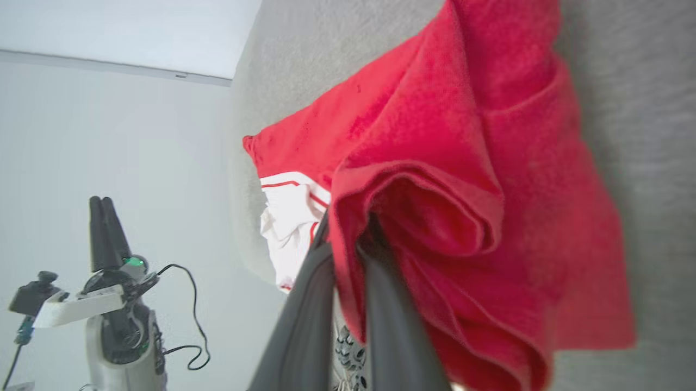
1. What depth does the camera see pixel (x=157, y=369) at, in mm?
317 mm.
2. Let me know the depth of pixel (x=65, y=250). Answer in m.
0.65 m.
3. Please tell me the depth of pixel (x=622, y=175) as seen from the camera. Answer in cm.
9 cm.
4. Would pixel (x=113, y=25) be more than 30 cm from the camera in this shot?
Yes.
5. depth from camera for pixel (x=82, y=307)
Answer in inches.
10 in.
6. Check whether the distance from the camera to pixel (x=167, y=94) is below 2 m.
Yes.
